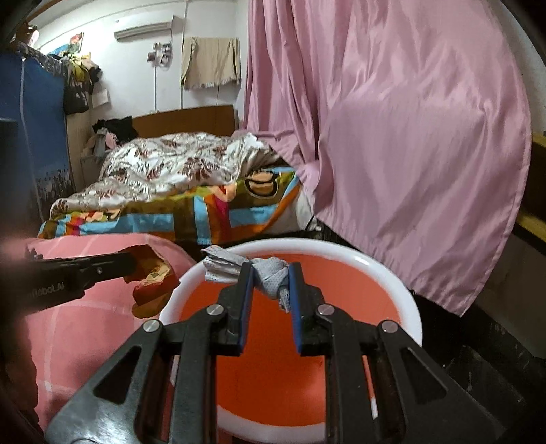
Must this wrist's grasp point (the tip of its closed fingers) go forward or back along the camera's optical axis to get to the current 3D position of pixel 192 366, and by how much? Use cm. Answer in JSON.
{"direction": "back", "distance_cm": 8.2}

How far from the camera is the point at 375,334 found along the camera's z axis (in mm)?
63

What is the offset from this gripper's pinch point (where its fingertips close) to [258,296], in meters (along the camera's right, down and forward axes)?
(-0.017, 0.087, 0.178)

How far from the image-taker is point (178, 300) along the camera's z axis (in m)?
0.212

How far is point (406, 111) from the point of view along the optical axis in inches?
12.20

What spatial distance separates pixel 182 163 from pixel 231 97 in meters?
2.050

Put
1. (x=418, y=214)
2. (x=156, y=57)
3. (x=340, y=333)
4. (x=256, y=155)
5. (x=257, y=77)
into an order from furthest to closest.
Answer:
(x=156, y=57) > (x=257, y=77) > (x=256, y=155) > (x=418, y=214) > (x=340, y=333)

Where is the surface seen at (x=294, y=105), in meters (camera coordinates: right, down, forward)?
(0.139, -0.608, 1.027)

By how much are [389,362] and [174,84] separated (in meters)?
2.930

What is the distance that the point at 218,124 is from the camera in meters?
2.436

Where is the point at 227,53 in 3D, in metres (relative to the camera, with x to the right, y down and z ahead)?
(-0.540, -2.111, 2.059)

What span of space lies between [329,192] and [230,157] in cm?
59.1

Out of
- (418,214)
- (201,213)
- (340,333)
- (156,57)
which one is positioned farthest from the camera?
(156,57)

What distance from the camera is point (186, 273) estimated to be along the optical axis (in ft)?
0.820

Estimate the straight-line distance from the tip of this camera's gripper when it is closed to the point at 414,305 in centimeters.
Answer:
17.8

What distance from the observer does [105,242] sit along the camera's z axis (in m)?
0.272

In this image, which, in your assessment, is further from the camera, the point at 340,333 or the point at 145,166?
the point at 145,166

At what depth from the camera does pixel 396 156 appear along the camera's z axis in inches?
14.16

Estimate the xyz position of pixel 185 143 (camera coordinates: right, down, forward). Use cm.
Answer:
(-66.1, -58.1, 149.6)

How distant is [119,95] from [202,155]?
84.26 inches

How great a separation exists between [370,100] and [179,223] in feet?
2.134

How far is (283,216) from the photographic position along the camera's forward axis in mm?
721

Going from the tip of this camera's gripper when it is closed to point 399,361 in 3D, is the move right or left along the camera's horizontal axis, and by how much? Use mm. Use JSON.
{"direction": "right", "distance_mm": 41}

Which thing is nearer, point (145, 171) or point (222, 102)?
point (145, 171)

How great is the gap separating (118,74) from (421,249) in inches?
125.94

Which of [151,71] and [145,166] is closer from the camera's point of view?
[145,166]

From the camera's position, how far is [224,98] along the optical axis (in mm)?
2392
